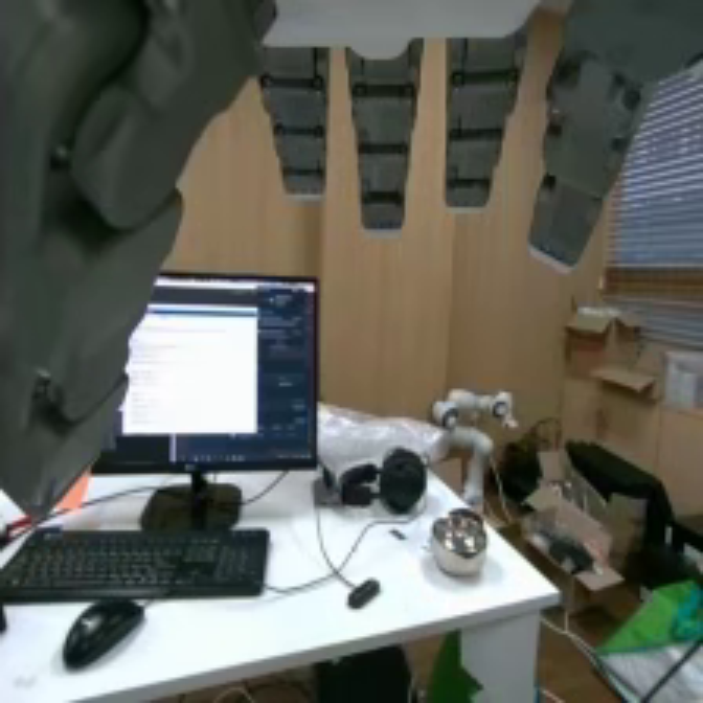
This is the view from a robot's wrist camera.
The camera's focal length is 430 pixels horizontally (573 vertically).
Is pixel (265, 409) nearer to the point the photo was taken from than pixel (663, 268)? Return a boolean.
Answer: true
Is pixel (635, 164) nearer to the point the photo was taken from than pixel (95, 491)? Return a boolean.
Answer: false
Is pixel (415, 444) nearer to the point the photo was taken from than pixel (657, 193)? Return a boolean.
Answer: true
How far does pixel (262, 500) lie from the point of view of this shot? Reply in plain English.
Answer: Pixel (262, 500) sits about 101.4 cm away.
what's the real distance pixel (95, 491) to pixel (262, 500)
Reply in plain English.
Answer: About 39.1 cm.
